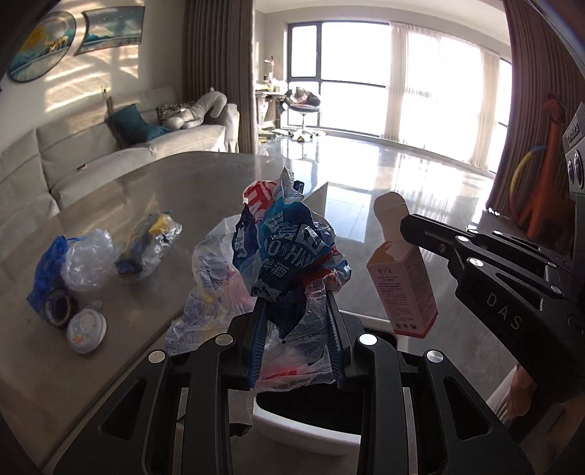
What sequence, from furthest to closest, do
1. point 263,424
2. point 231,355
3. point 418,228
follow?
1. point 263,424
2. point 418,228
3. point 231,355

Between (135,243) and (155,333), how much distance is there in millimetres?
114

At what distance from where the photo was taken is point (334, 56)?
8.682 ft

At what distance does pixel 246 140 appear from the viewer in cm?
205.0

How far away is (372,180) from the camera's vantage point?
67.25 inches

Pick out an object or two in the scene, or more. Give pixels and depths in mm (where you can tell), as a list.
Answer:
- tabletop [190, 190]: 445 mm
- blue bag [47, 270]
- pink carton [402, 288]: 131 mm
- tape roll [56, 310]
- round lid [86, 330]
- white bin [303, 431]: 199 mm

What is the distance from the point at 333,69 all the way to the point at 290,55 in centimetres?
82.4

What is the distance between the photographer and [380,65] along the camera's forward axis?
2.451 m

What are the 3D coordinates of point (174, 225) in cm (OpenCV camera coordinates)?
(-16.3, -2.5, 27.7)

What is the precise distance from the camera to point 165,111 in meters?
1.575

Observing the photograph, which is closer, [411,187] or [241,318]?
[241,318]

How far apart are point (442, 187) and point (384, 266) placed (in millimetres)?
2311

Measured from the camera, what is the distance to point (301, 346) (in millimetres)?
101

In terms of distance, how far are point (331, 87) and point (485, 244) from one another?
3.906m

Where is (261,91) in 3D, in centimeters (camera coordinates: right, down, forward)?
(-42.7, -209.6, 253.7)

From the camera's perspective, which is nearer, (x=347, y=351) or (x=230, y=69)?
(x=347, y=351)

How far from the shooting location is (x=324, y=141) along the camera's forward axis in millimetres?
2992

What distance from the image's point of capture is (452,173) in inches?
93.11
